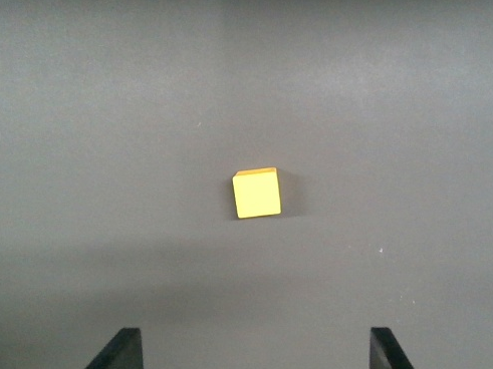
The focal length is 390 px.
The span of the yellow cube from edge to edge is 2 in.
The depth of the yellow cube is 18 in.
